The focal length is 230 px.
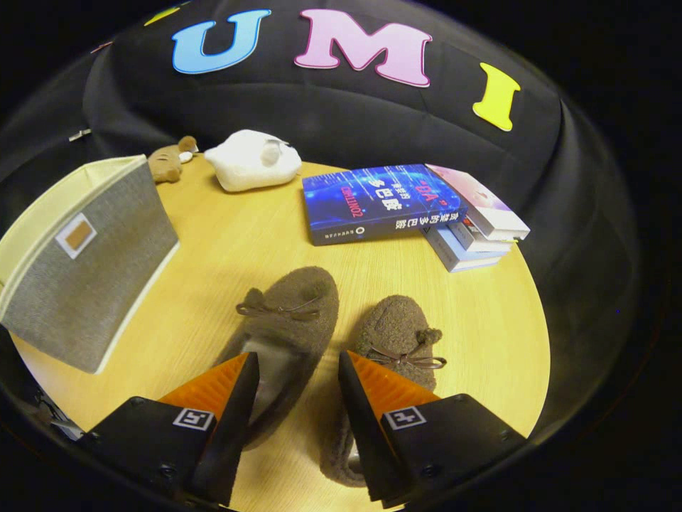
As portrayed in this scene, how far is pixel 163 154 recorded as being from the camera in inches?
17.16

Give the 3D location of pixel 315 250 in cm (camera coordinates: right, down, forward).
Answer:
(-3.9, -0.9, 35.1)

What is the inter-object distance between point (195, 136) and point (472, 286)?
89.3 cm

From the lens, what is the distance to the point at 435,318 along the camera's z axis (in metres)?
0.295

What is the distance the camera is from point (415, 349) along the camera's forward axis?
7.10 inches

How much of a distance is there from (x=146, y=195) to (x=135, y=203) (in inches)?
0.84

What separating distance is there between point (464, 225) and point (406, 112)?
40.7 centimetres

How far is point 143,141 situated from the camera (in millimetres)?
551

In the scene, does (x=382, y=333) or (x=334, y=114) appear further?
(x=334, y=114)

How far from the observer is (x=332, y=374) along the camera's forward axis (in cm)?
22.0

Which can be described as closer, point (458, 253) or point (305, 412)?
point (305, 412)

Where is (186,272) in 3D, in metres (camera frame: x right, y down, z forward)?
(-0.216, 0.024, 0.277)

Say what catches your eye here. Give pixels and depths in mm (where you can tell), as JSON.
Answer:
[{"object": "blue book", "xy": [379, 203], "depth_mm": 361}, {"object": "white plush toy", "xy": [253, 161], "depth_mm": 372}, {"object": "round wooden table", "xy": [240, 235], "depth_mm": 353}, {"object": "grey fabric storage box", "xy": [87, 267]}, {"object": "small brown plush", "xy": [168, 161], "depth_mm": 417}]

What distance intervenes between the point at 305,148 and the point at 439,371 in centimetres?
67.5

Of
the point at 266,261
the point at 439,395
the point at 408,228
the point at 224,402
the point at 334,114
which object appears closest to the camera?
the point at 224,402

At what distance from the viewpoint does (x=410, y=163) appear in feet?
2.050

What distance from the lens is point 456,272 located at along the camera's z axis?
368 millimetres

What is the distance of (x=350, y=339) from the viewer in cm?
25.6
